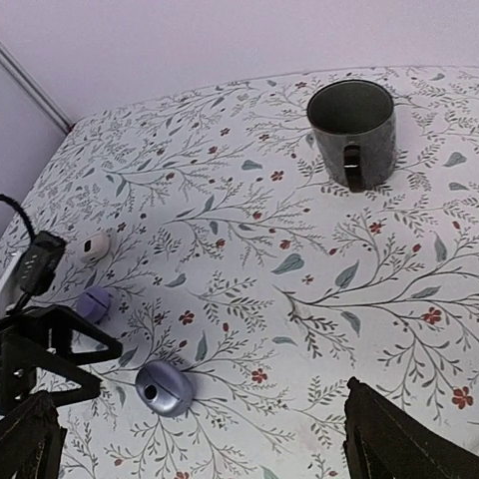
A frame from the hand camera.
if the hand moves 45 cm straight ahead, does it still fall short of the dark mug No
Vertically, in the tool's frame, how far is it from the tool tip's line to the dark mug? Up 6.8 cm
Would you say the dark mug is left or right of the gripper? Right
